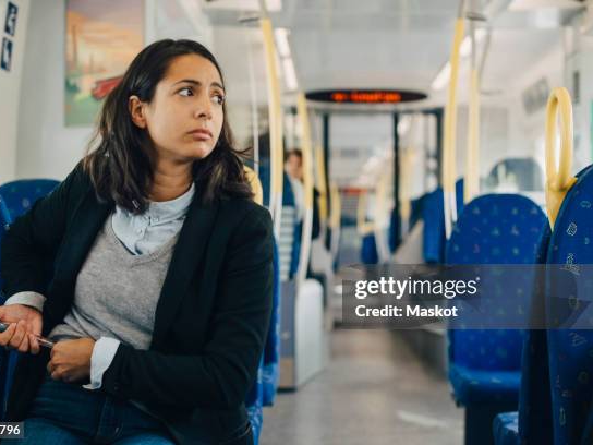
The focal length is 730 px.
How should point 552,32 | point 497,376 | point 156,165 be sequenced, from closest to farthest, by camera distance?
1. point 156,165
2. point 497,376
3. point 552,32

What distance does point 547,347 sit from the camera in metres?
1.51

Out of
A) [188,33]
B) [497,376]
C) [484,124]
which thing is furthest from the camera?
[484,124]

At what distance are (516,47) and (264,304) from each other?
755cm

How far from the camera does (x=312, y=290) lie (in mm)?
5183

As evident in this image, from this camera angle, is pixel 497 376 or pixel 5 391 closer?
pixel 5 391

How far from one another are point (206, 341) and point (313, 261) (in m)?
5.61

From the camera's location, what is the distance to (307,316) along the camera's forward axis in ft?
16.2

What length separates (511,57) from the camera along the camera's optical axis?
8598 mm

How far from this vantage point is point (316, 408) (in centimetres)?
410

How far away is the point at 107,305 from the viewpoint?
1.36 metres

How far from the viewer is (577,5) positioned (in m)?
4.79

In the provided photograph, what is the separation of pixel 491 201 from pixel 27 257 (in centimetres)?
174

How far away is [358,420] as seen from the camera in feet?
12.5

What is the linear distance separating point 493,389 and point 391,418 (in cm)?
149

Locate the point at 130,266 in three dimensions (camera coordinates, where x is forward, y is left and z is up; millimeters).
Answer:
(1356, 311, -83)

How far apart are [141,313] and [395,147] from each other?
816cm

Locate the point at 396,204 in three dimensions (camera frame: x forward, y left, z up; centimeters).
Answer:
(914, -125, 23)

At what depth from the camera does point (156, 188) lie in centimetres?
147

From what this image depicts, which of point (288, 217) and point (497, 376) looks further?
point (288, 217)

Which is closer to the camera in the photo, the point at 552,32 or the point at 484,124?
the point at 552,32

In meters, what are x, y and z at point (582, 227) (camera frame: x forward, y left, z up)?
(1.45, -0.57, -0.01)

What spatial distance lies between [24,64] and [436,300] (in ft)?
8.08
